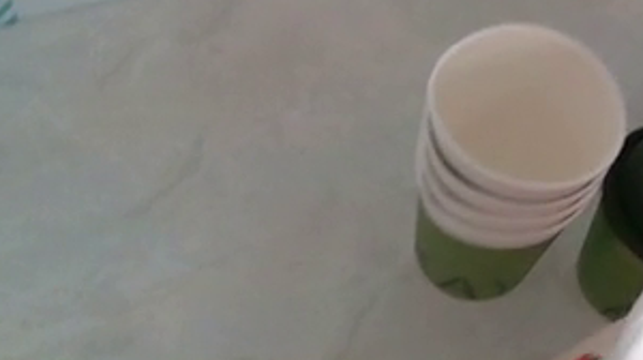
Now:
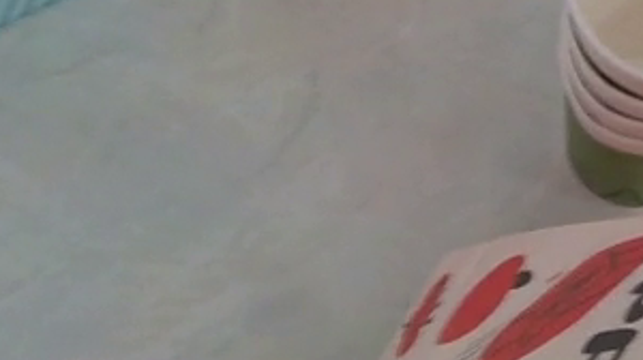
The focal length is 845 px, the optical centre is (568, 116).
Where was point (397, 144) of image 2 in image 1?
[262, 213]
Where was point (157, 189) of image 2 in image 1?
[23, 216]
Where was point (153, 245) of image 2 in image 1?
[5, 267]
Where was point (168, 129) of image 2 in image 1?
[48, 164]
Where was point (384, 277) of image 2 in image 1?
[223, 331]
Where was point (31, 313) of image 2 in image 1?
out of view
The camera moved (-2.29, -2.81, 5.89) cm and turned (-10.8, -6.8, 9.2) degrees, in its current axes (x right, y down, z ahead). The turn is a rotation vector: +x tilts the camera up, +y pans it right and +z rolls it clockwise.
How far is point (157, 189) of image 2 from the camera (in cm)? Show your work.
Same point in image 1: (23, 216)
Lens distortion: too large to triangulate
Depth ≈ 41.4 cm
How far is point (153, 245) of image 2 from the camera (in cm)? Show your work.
Same point in image 1: (5, 267)
Lens distortion: too large to triangulate
Depth ≈ 40.2 cm
